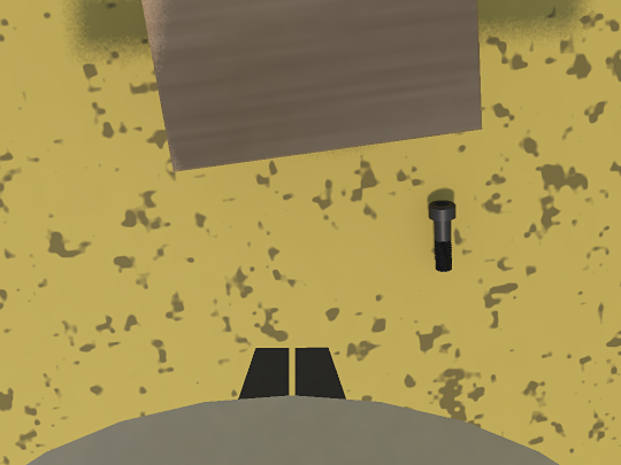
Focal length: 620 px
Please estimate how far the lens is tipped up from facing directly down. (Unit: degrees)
21
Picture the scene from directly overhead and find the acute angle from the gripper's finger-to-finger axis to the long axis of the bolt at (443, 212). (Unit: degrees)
85
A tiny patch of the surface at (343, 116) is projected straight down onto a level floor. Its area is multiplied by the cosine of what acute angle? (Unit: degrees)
0
